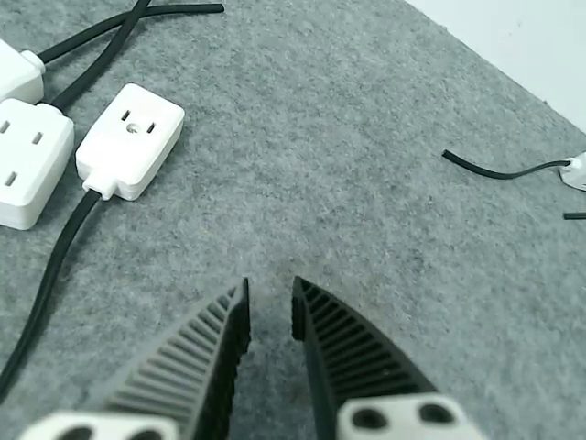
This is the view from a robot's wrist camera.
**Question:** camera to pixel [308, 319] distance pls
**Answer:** Around 112 millimeters.

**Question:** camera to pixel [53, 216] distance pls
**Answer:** Around 158 millimeters.

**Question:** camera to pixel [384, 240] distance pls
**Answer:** Around 216 millimeters.

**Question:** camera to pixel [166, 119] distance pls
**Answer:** Around 174 millimeters.

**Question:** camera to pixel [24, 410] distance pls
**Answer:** Around 131 millimeters.

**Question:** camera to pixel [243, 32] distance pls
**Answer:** Around 243 millimeters.

